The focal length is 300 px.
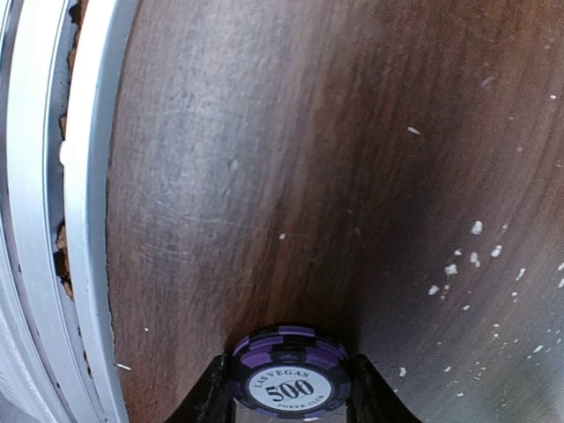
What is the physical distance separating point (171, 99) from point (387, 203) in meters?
0.060

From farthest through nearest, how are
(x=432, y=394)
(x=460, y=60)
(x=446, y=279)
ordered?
(x=432, y=394)
(x=446, y=279)
(x=460, y=60)

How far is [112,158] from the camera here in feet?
0.233

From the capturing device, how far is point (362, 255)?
0.079 metres

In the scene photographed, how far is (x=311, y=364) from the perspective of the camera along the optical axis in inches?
3.06

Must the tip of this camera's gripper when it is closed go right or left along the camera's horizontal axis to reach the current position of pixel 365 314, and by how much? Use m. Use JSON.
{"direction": "right", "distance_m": 0.023}

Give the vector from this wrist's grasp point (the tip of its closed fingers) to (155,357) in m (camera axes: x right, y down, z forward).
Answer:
(-0.052, 0.003, 0.007)

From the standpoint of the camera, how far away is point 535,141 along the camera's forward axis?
65mm

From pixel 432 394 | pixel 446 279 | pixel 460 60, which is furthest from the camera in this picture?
pixel 432 394

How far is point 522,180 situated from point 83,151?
0.127 meters

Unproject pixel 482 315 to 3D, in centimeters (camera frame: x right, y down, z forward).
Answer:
(7.1, 3.8, 8.7)

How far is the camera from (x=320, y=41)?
6.0cm

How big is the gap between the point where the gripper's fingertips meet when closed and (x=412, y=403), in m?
0.066

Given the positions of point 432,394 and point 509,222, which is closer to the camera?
point 509,222

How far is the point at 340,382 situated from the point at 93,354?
4.11 inches

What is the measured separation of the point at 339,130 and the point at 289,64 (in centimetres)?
1.9

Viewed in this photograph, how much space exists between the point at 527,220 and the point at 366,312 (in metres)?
0.060

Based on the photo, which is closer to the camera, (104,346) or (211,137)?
(211,137)

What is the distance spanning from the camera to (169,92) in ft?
0.213

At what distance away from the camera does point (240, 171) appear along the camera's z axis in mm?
72

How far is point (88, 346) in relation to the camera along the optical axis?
10.0 cm

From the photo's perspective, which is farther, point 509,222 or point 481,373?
point 481,373

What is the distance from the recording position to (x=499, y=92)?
61 millimetres

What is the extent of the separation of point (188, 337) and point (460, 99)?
11.0cm

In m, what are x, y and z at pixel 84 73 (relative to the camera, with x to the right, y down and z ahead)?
(-0.054, -0.036, 0.062)

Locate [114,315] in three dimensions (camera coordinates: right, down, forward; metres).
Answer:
(-0.063, 0.038, 0.092)

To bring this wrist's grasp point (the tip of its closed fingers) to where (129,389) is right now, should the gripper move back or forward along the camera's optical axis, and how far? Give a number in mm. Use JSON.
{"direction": "forward", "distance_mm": 18}
